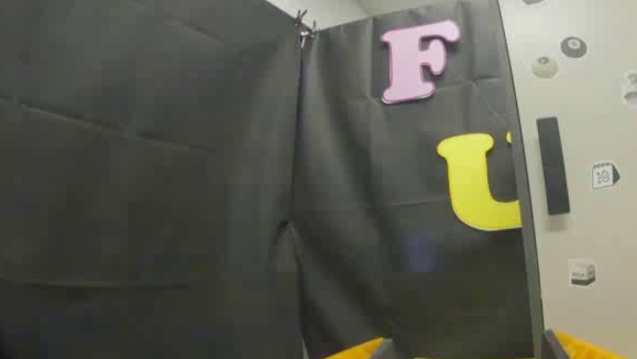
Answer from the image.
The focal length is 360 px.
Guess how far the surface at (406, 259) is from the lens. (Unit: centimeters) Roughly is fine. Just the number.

101

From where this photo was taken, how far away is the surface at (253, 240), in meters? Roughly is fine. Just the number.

1.08

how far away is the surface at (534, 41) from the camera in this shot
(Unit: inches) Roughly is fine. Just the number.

17

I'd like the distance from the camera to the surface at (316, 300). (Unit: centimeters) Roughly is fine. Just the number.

115

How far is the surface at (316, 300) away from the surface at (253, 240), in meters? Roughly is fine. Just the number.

0.31

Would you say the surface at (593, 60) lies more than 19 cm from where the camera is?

yes

